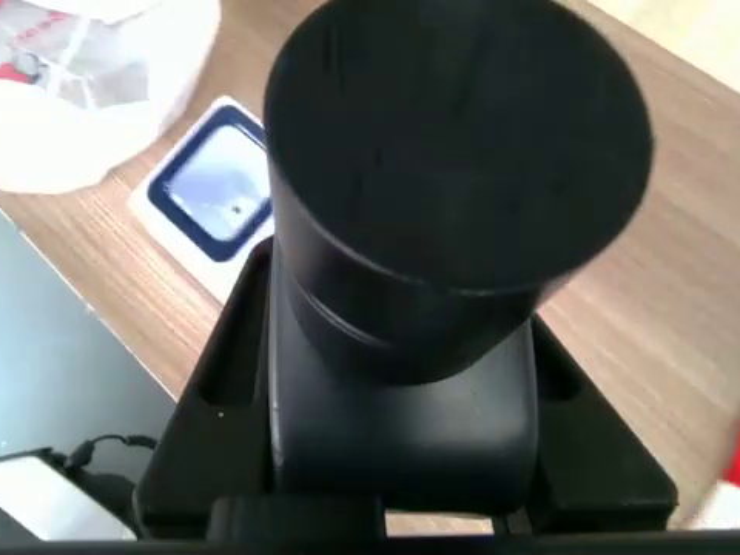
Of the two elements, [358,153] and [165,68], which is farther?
[165,68]

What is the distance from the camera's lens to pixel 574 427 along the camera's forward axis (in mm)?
83

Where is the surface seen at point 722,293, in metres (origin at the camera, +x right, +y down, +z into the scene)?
(0.252, 0.012, 0.385)

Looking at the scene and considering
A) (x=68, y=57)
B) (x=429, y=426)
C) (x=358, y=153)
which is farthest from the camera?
(x=68, y=57)

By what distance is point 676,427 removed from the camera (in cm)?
36.0

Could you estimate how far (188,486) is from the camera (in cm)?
6.9

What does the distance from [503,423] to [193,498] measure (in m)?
0.04

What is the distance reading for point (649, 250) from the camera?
394 mm

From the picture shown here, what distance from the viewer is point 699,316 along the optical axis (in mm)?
380

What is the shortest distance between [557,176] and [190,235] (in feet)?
1.04

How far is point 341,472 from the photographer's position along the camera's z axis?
0.07m

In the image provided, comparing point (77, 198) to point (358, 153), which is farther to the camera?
point (77, 198)

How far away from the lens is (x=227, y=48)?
438 mm

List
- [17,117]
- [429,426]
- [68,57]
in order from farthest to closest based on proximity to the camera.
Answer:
[68,57]
[17,117]
[429,426]

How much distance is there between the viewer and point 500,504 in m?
0.07

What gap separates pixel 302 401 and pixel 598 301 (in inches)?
14.07

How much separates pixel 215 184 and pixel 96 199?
0.441ft

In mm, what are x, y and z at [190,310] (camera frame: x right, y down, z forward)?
(-138, 25, 375)

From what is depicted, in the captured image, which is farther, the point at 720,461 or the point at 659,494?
the point at 720,461

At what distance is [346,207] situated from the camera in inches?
1.75

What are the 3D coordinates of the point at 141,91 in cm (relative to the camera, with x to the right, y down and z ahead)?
(-19.7, -16.1, 41.5)

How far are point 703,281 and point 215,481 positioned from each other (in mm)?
414

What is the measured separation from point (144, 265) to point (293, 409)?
357 millimetres
